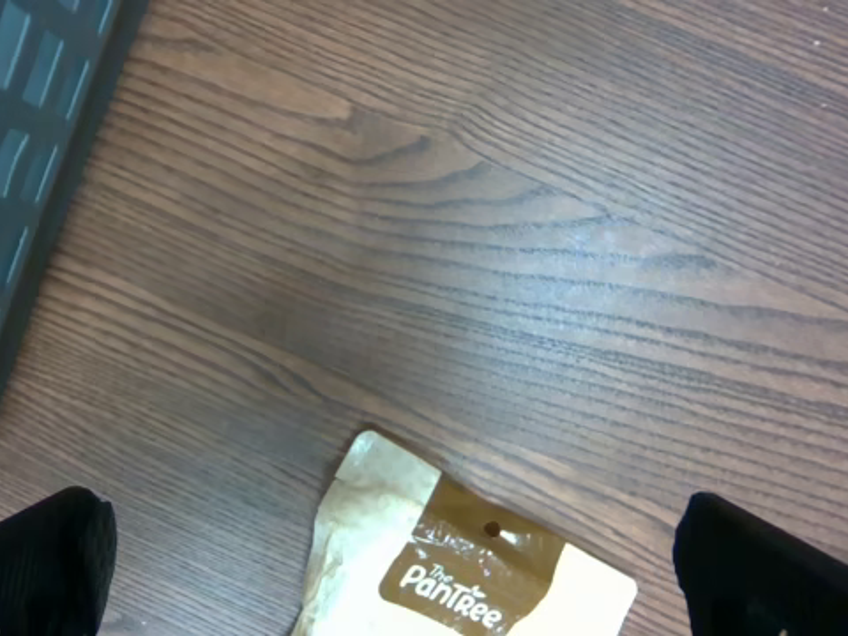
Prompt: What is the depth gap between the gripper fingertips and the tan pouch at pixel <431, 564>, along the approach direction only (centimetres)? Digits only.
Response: 12.1

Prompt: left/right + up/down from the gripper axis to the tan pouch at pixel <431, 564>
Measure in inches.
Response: right: 0.9, down: 5.9

